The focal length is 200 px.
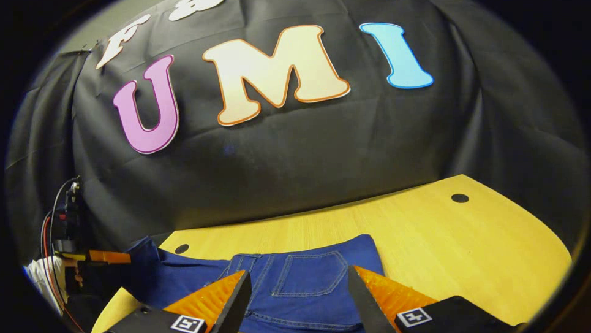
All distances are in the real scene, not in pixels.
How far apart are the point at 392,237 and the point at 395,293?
33.1 centimetres

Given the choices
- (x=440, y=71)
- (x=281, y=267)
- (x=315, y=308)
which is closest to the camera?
(x=315, y=308)

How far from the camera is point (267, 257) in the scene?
1.189ft

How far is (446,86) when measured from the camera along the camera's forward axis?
0.446m

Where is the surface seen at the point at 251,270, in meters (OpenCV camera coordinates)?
(-0.088, 0.227, 0.324)

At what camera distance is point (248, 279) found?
0.405 ft

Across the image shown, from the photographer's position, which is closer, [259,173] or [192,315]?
[192,315]

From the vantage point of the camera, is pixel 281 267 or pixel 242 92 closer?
pixel 281 267

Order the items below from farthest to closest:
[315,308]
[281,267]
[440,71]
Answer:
[440,71], [281,267], [315,308]

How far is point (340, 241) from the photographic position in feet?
1.340

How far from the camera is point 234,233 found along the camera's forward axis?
55.9cm

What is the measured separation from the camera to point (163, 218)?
1.959 ft

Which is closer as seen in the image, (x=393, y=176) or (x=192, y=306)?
(x=192, y=306)

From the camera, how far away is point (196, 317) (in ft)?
0.201

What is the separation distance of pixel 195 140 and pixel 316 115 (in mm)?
345

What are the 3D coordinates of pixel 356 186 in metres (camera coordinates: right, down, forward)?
(0.177, 0.065, 0.549)

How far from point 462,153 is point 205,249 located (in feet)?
3.080

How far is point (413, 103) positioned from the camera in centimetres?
47.3

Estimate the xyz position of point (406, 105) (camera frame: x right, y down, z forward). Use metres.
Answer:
(0.316, -0.211, 0.477)

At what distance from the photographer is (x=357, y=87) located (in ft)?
1.572

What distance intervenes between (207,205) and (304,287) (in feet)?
1.482

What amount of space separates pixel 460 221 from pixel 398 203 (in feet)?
0.648

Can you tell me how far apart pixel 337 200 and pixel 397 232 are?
225 mm
